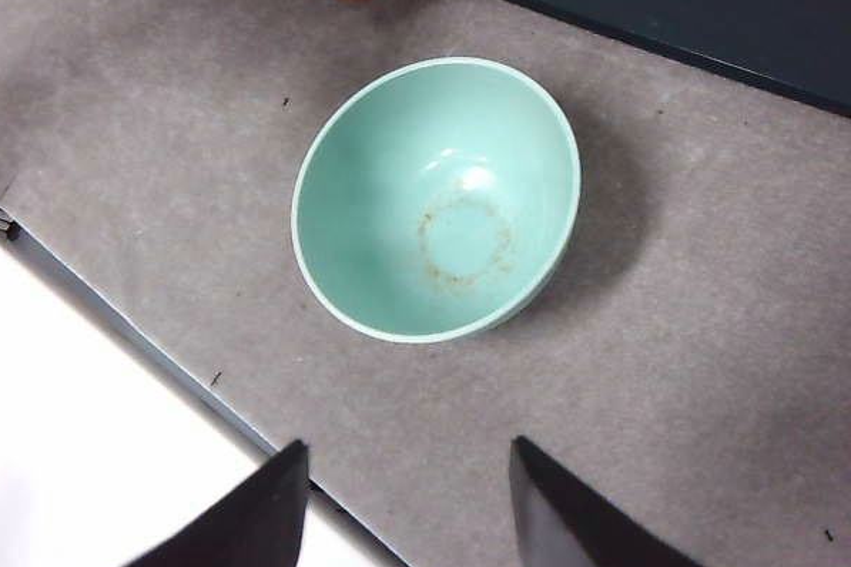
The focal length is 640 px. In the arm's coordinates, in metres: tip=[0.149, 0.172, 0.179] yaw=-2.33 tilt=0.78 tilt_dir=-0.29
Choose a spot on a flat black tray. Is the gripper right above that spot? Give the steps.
Flat black tray: at (707, 9)
Going straight down, the gripper lands at: (563, 489)
Gap right in the image ≈ 0.077 m
Gap up in the image ≈ 0.203 m
Image right, in the arm's axes = (cos(yaw), sin(yaw)) = (cos(-2.33), sin(-2.33)) = (-0.688, -0.725)
Image up, in the arm's axes = (-sin(yaw), cos(yaw)) = (0.725, -0.688)
Move = gap right * image right + gap up * image up = 0.077 * (-0.688, -0.725) + 0.203 * (0.725, -0.688) = (0.094, -0.195) m
New position = tip + move = (0.149, 0.172) + (0.094, -0.195) = (0.243, -0.023) m
Length of the move = sqrt(0.094^2 + (-0.195)^2) = 0.216 m
Lined up (within 0.02 m)? 0.216 >= 0.02, so no
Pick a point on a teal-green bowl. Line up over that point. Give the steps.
Teal-green bowl: at (436, 201)
Going straight down, the gripper lands at: (563, 489)
Gap right in the image ≈ -0.049 m
Gap up in the image ≈ 0.133 m
Image right, in the arm's axes = (cos(yaw), sin(yaw)) = (cos(-2.33), sin(-2.33)) = (-0.688, -0.725)
Image up, in the arm's axes = (-sin(yaw), cos(yaw)) = (0.725, -0.688)
Move = gap right * image right + gap up * image up = -0.049 * (-0.688, -0.725) + 0.133 * (0.725, -0.688) = (0.130, -0.056) m
New position = tip + move = (0.149, 0.172) + (0.130, -0.056) = (0.279, 0.116) m
Length of the move = sqrt(0.130^2 + (-0.056)^2) = 0.142 m
Lined up before the move (within 0.02 m)? 0.142 >= 0.02, so no
